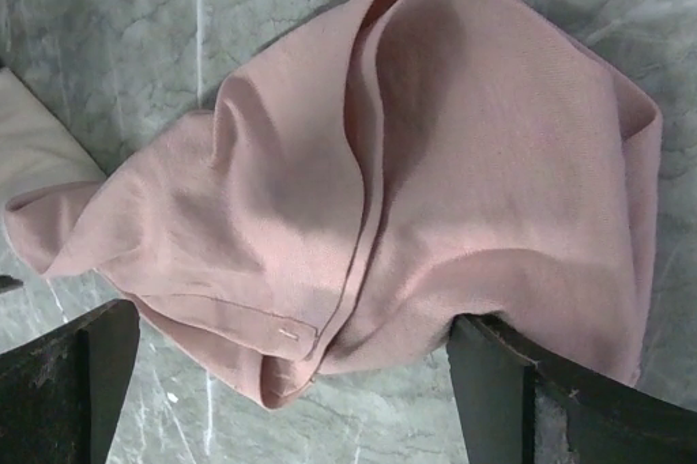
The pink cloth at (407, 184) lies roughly 4.5 centimeters from the fingertips.
